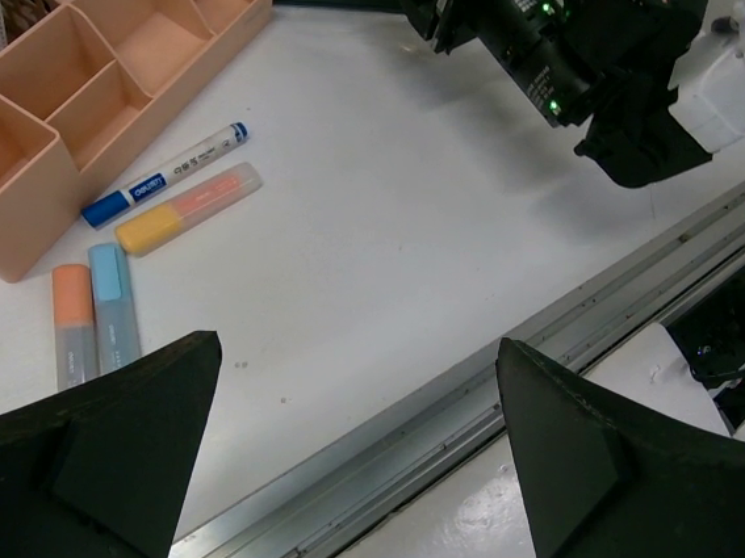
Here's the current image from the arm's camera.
Quick check: the yellow-orange highlighter @ column 199, row 204 wider than 3.8 centimetres?
1: Yes
2: No
Answer: 2
Estimate the actual length of the yellow-orange highlighter @ column 199, row 204.
1: 18.4 centimetres
2: 28.7 centimetres
3: 11.8 centimetres
Answer: 3
Of the blue-capped marker @ column 231, row 138 and the blue-capped highlighter @ column 117, row 335, which has the smaller depth?
1: the blue-capped marker
2: the blue-capped highlighter
Answer: 2
